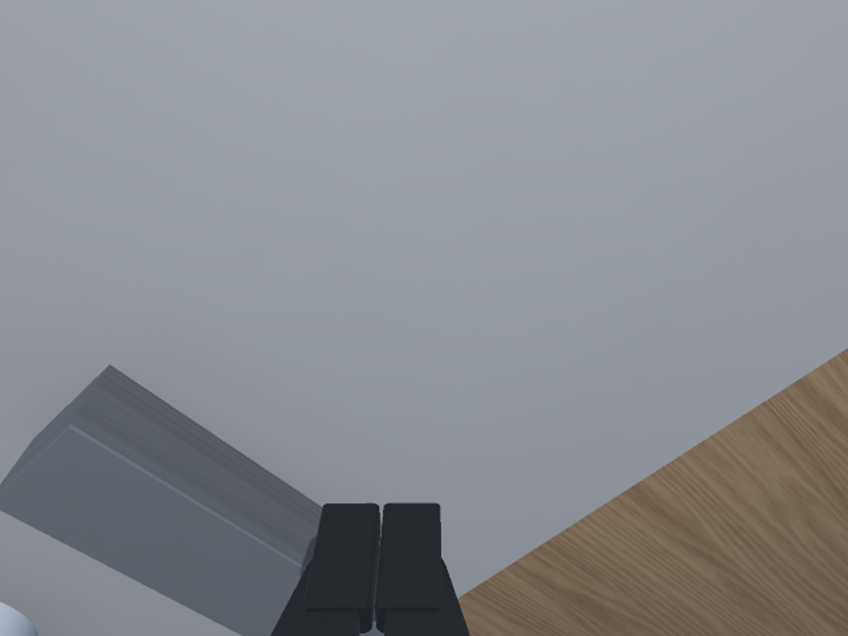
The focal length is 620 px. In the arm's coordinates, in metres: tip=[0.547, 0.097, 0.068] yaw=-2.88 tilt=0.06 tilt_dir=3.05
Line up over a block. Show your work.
Block: at (166, 505)
Spot straight below the gripper: (387, 281)
Error right in the picture ≈ -0.068 m
Error up in the picture ≈ -0.057 m
Picture right, in the arm's axes = (cos(yaw), sin(yaw)) = (cos(-2.88), sin(-2.88)) = (-0.966, -0.259)
Picture up, in the arm's axes = (-sin(yaw), cos(yaw)) = (0.259, -0.966)
Move = error right × picture right + error up × picture up = -0.068 × (-0.966, -0.259) + (-0.057) × (0.259, -0.966) = (0.051, 0.073) m
New position = tip + move = (0.547, 0.097) + (0.051, 0.073) = (0.598, 0.170) m
Distance to move = √(0.051² + 0.073²) = 0.089 m
Lined up to begin with (within 0.02 m)? 0.089 ≥ 0.02, so no
